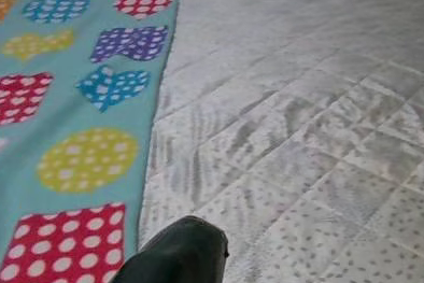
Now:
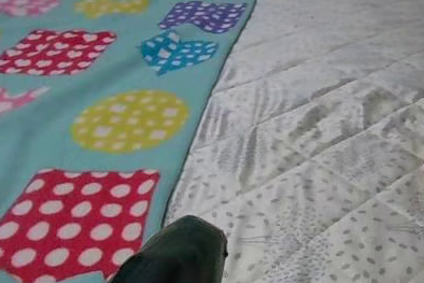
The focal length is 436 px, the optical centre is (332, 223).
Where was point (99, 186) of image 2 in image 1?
[76, 223]
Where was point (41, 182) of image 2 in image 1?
[26, 227]
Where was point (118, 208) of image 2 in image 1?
[98, 239]
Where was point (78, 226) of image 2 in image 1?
[68, 259]
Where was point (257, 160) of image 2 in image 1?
[204, 180]
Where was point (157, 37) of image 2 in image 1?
[92, 74]
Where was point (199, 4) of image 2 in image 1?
[123, 31]
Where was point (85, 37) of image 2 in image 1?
[23, 81]
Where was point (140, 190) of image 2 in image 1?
[112, 221]
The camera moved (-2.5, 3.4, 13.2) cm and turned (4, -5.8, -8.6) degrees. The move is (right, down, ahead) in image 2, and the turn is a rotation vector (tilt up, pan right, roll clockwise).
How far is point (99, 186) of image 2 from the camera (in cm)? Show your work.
Same point in image 1: (76, 223)
Lens distortion: small
With the camera's turn undone = (76, 223) rotated by (-4, 5.8, 8.6) degrees = (133, 219)
Shift in x = 133 - 99 = 34 px
Pixels from centre = 133 - 332 = -199 px
Depth = (focal length · move right - pixels from centre · move ahead) / shift = (436 · (-2.5) - (-199) · 13.2) / 34 = (-1090 - (-2626.8)) / 34 = 1536.8 / 34 = 45.2 cm
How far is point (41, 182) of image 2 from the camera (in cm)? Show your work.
Same point in image 1: (26, 227)
Lens distortion: small
With the camera's turn undone = (26, 227) rotated by (-4, 5.8, 8.6) degrees = (88, 216)
Shift in x = 88 - 41 = 47 px
Pixels from centre = 88 - 332 = -244 px
Depth = (focal length · move right - pixels from centre · move ahead) / shift = (436 · (-2.5) - (-244) · 13.2) / 47 = (-1090 - (-3220.8)) / 47 = 2130.8 / 47 = 45.3 cm
